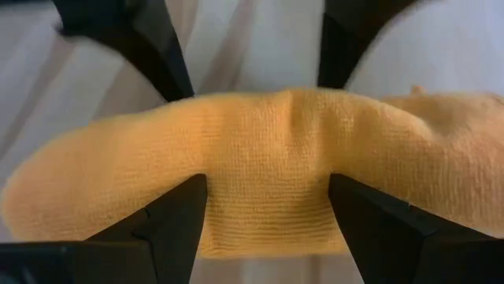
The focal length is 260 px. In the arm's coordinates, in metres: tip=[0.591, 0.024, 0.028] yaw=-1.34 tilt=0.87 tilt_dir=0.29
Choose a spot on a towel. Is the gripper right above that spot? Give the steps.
Towel: pixel (415, 143)
Going straight down, the gripper lands at: (276, 186)
Offset right in the picture ≈ 0.055 m
Offset up in the picture ≈ 0.011 m
Picture right, in the arm's axes = (cos(yaw), sin(yaw)) = (cos(-1.34), sin(-1.34)) = (0.229, -0.973)
Picture up, in the arm's axes = (-sin(yaw), cos(yaw)) = (0.973, 0.229)
Move = offset right × picture right + offset up × picture up = 0.055 × (0.229, -0.973) + 0.011 × (0.973, 0.229) = (0.023, -0.051) m
Target = tip + move = (0.591, 0.024) + (0.023, -0.051) = (0.614, -0.027) m
Length of the move = √(0.023² + (-0.051)²) = 0.056 m
Lined up (within 0.02 m)? 0.056 ≥ 0.02, so no
